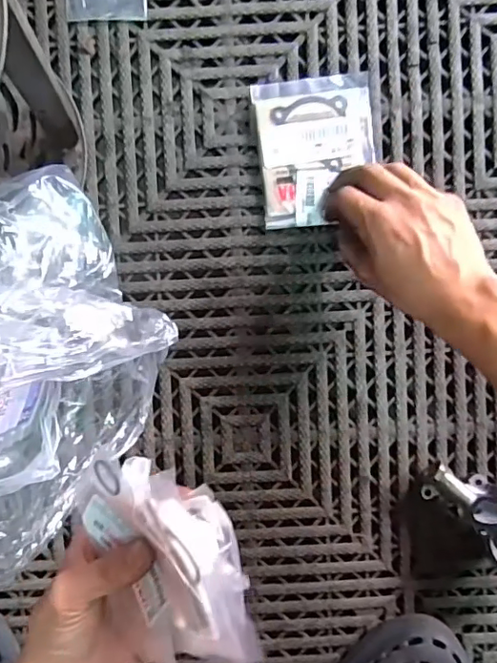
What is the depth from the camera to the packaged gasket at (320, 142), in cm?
48.5
